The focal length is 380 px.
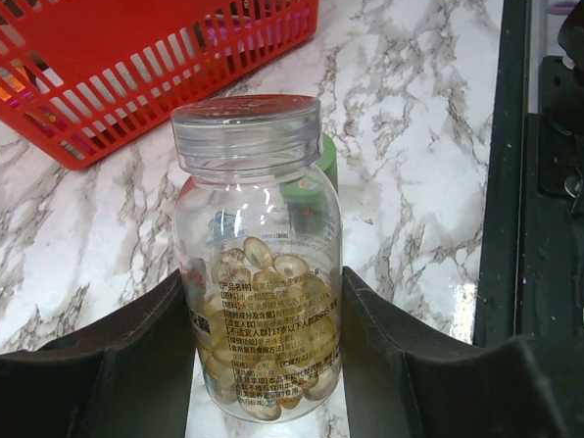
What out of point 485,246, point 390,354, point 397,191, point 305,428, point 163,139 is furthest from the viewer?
point 163,139

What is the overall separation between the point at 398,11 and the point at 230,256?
57.6 cm

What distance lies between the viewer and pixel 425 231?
38.1 centimetres

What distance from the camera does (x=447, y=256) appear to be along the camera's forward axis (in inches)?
14.41

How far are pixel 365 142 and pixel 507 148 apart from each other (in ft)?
0.500

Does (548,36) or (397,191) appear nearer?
(397,191)

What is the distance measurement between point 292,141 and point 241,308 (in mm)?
45

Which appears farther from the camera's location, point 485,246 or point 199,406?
point 485,246

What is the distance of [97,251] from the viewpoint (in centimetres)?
41.7

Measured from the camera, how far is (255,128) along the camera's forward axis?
85 millimetres

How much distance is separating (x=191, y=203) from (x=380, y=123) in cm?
39.4

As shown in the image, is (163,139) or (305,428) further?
(163,139)

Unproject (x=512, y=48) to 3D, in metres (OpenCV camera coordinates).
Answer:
(0.283, -0.219, 0.495)

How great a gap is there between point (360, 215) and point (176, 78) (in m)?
0.272

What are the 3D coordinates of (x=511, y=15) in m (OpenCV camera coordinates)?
(0.300, -0.278, 0.527)

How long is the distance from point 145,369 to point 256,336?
30mm

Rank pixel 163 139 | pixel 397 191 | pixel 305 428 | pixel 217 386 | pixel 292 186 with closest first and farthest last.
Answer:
pixel 292 186 → pixel 217 386 → pixel 305 428 → pixel 397 191 → pixel 163 139

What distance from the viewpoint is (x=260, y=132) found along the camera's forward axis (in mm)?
85

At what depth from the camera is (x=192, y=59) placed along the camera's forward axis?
44.8cm

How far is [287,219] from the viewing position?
9.7 centimetres

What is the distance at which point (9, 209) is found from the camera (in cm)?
46.3

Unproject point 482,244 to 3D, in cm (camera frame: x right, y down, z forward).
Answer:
(18.5, 2.5, 37.2)

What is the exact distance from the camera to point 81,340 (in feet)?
0.253
